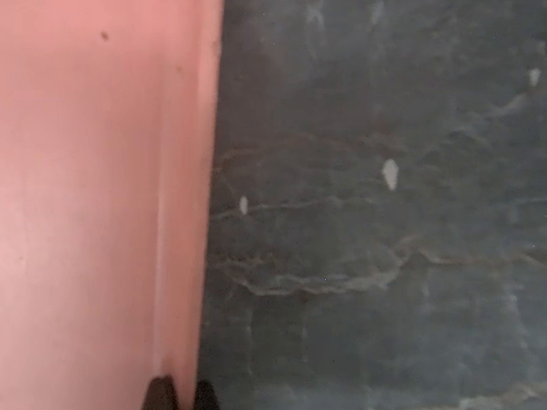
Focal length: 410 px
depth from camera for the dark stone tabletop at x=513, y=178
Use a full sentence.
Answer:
The camera's distance to the dark stone tabletop at x=513, y=178 comes out to 10.3cm.
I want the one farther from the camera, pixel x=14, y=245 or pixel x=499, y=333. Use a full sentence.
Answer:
In this photo, of pixel x=14, y=245 and pixel x=499, y=333, the more distant one is pixel x=499, y=333.
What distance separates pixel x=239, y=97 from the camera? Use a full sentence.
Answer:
The range from the camera to pixel x=239, y=97 is 8.4cm.
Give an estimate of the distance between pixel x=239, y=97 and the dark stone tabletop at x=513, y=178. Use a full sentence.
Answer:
The real-world distance between pixel x=239, y=97 and the dark stone tabletop at x=513, y=178 is approximately 6.3cm.
